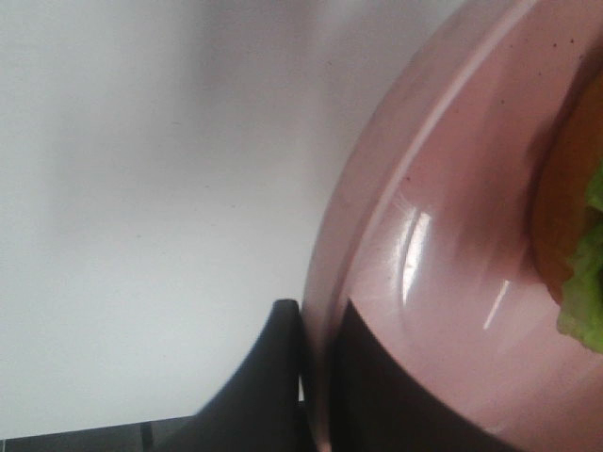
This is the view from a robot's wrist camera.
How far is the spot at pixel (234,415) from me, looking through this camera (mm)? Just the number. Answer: 70
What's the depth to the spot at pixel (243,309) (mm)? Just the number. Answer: 229
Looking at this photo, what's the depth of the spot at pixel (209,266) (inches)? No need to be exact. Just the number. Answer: 8
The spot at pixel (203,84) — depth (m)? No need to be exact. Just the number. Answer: 0.18
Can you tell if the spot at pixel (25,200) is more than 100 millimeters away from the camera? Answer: yes
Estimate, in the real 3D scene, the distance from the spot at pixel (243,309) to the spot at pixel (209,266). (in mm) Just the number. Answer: 32
